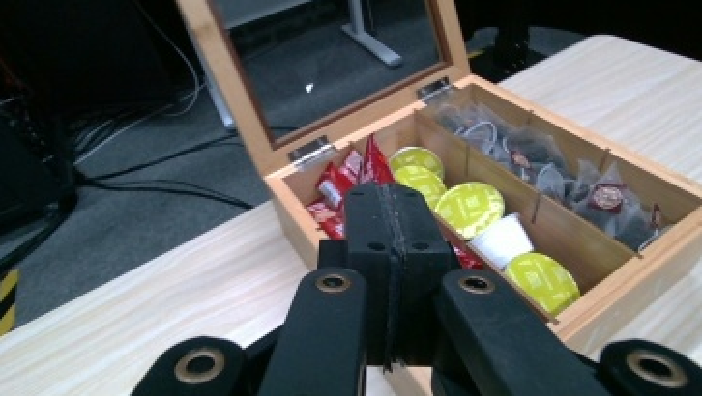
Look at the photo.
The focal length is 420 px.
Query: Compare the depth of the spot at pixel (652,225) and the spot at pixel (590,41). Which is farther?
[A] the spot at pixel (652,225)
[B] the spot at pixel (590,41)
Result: [B] the spot at pixel (590,41)
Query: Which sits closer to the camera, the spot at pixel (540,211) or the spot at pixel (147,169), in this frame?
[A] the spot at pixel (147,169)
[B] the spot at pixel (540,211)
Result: [B] the spot at pixel (540,211)
